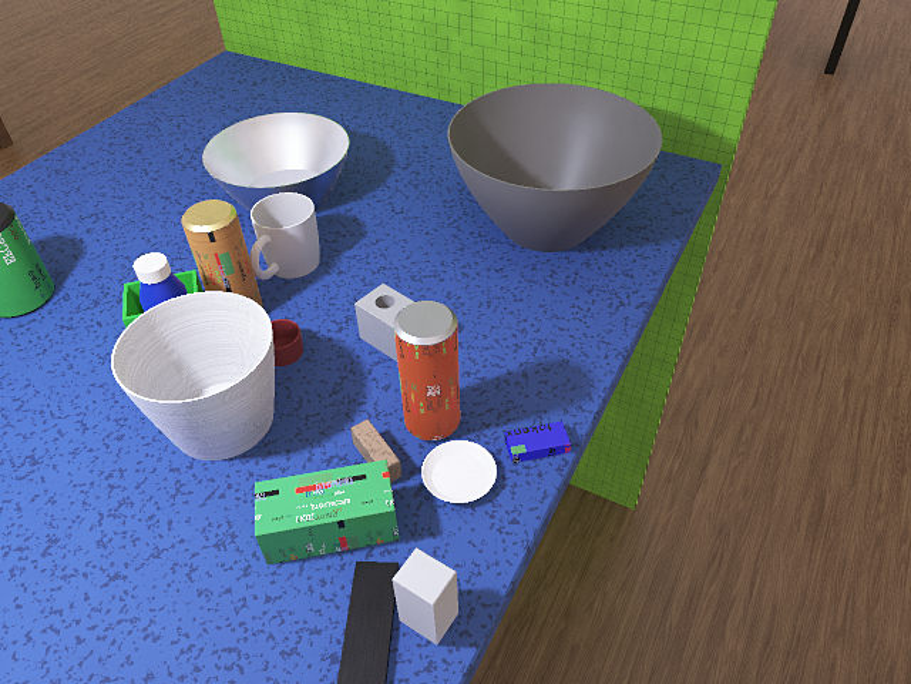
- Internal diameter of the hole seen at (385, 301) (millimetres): 21
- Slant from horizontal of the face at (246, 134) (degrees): 66
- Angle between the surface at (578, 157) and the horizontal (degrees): 59
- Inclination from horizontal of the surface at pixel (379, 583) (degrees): 0
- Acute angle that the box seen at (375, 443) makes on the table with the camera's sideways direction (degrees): 56
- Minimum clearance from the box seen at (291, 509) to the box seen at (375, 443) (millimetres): 5
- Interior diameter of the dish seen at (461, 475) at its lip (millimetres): 64
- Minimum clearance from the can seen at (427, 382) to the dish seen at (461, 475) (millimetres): 9
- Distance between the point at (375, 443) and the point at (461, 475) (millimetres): 82
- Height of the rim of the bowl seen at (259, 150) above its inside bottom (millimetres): 67
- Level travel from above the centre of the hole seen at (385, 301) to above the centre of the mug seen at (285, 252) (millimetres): 179
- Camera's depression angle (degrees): 45
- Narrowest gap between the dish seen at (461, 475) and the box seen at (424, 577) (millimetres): 77
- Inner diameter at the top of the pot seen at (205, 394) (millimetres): 131
